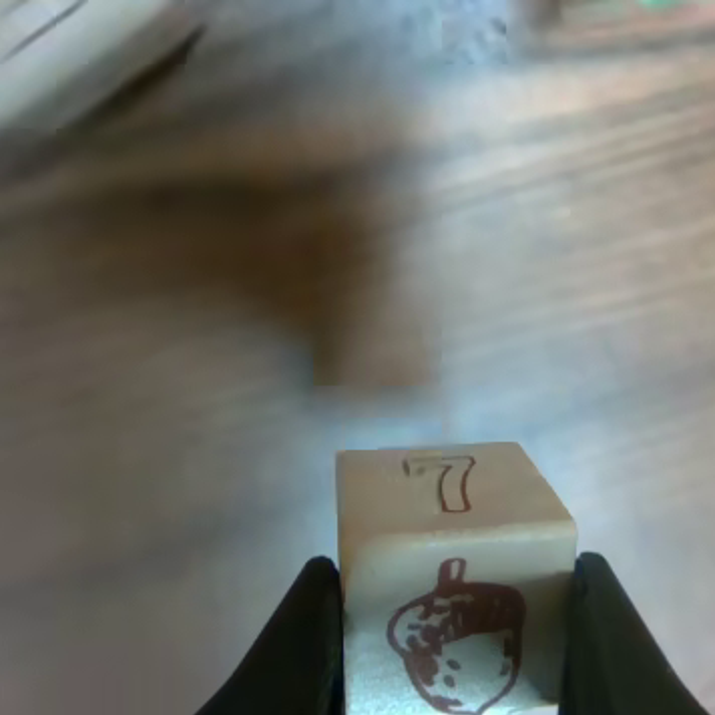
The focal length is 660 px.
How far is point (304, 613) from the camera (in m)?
0.076
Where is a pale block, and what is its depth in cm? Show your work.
Position in the image: (456, 529)
Edges: (345, 587), (570, 578)
Span in pixels = sqrt((570 - 345)**2 + (587 - 578)**2) = 225 px
Physical span ~ 2.9 cm
Distance from the camera = focal length * physical span / span in pixels = 660 * 2.9 / 225 = 8.5 cm
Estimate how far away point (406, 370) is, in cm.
13.8
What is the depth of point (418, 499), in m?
0.093
